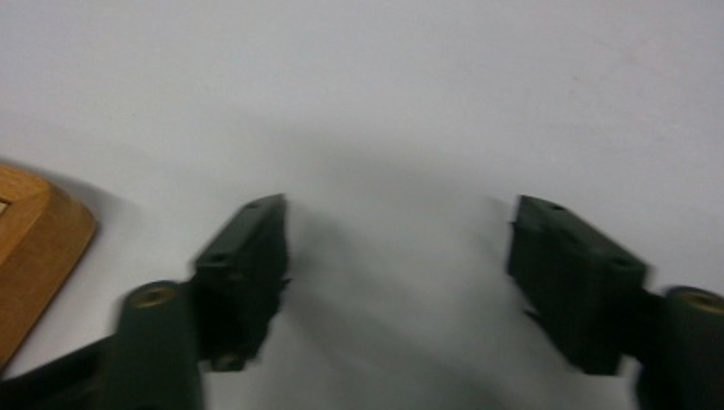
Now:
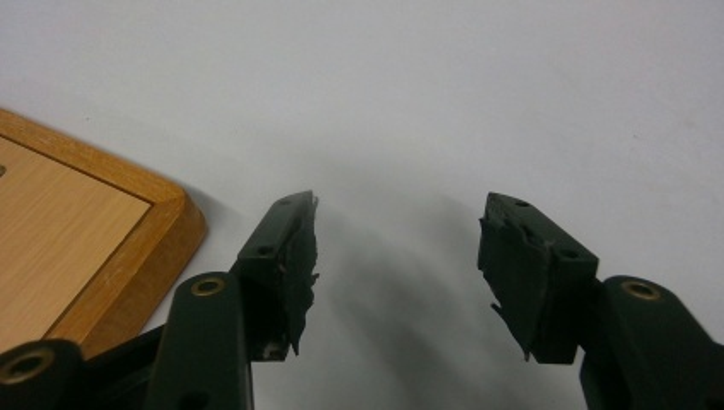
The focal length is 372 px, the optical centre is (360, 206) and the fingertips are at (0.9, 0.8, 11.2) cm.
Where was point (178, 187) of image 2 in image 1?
[43, 181]
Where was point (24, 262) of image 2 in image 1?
out of view
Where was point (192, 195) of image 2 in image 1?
[70, 190]
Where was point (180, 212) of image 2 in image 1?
[43, 210]
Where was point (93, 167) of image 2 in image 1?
out of view
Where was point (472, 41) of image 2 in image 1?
out of view
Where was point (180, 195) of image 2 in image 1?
[44, 190]
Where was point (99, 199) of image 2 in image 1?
out of view
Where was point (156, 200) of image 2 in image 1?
[13, 199]
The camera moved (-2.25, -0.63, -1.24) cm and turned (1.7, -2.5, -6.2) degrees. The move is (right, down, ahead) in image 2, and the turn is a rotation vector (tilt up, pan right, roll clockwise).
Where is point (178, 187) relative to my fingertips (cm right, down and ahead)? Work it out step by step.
Same point in image 1: (43, 181)
Lens distortion: small
Without the rotation = (43, 181) rotated by (-1.7, 2.5, 6.2) degrees = (75, 161)
Parallax in x = 75 - 178 = -103 px
Pixels from centre = 75 - 360 = -285 px
Depth = (focal length · move right - pixels from centre · move ahead) / parallax = (372 · (-2.25) - (-285) · (-1.24)) / (-103) = (-837 - 353.4) / (-103) = -1190.4 / (-103) = 11.6 cm
Right of the camera = (x - centre x) · depth / focal length = (178 - 360) · 11.6 / 372 = -5.7 cm
Down from the camera = (y - centre y) · depth / focal length = (187 - 206) · 11.6 / 372 = -0.6 cm
Offset = (right, down, depth) - fingertips = (-5.7, -0.6, 11.6) - (0.9, 0.8, 11.2) = (-6.6, -1.4, 0.4) cm
Between the fingers? no
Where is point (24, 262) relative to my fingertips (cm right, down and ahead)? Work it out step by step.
Same point in image 1: out of view, so can't triangulate
Estimated depth ≈ 12.1 cm
Right of the camera = (x - centre x) · depth / focal length = (24 - 360) · 12.1 / 372 = -10.9 cm
Down from the camera = (y - centre y) · depth / focal length = (262 - 206) · 12.1 / 372 = 1.8 cm
Offset = (right, down, depth) - fingertips = (-10.9, 1.8, 12.1) - (0.9, 0.8, 11.2) = (-11.8, 1.0, 0.9) cm
Between the fingers? no
